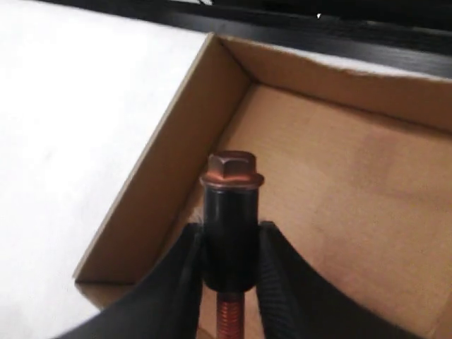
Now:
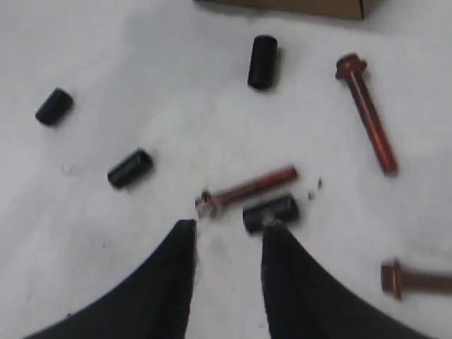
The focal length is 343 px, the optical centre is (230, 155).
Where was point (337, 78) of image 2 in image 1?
out of view
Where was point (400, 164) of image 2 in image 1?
out of view
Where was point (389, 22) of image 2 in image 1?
out of view
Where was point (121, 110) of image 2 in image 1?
out of view
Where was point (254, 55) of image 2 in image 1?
out of view
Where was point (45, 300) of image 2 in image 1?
out of view
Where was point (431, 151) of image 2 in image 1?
out of view
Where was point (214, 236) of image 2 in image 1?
out of view
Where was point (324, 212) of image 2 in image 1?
out of view
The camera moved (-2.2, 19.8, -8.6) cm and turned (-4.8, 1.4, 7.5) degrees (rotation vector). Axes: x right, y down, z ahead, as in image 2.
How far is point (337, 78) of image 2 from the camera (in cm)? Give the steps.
Match in image 1: out of view, so can't triangulate
Estimated depth ≈ 22.9 cm
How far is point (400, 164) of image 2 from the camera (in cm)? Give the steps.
Match in image 1: out of view, so can't triangulate
Estimated depth ≈ 20.4 cm
